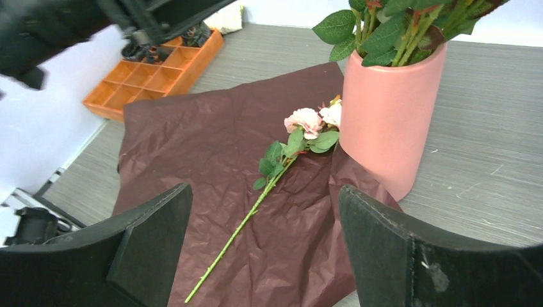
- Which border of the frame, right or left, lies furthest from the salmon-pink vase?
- left
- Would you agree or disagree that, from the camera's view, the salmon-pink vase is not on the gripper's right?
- disagree
